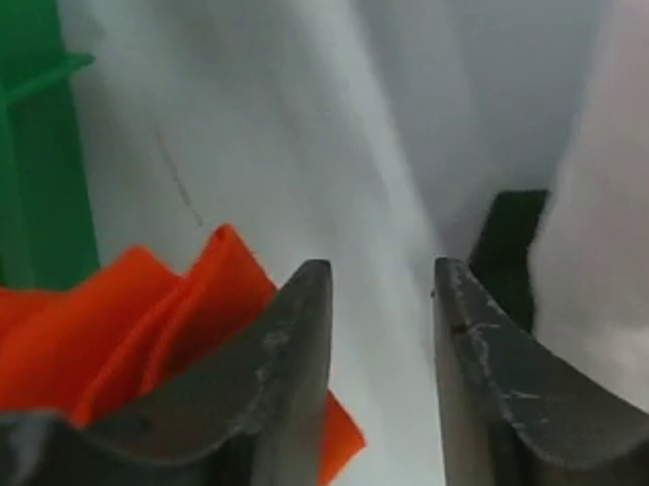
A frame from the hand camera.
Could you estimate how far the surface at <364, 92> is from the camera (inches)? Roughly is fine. 7
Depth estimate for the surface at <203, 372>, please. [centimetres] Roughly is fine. 10
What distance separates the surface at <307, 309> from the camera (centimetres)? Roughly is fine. 12
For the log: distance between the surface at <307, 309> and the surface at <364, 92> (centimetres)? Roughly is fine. 7
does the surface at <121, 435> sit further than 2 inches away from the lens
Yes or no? yes
